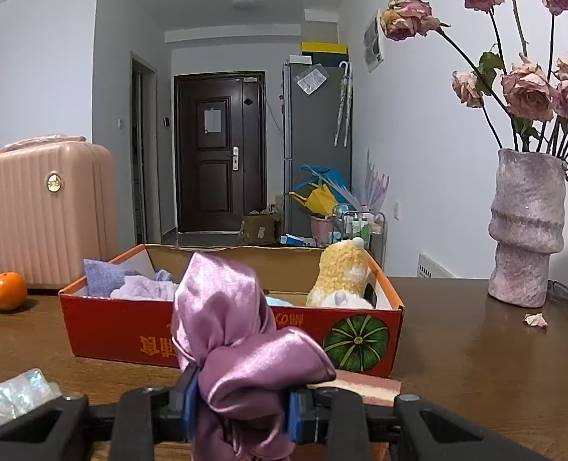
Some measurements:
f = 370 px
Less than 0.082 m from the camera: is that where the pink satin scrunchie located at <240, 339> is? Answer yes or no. no
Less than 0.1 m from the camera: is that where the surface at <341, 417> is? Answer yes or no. yes
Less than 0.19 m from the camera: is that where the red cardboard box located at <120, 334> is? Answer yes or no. no
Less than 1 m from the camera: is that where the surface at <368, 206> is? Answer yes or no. no
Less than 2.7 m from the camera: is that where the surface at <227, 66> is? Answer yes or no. no
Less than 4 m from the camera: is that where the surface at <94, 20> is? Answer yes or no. yes
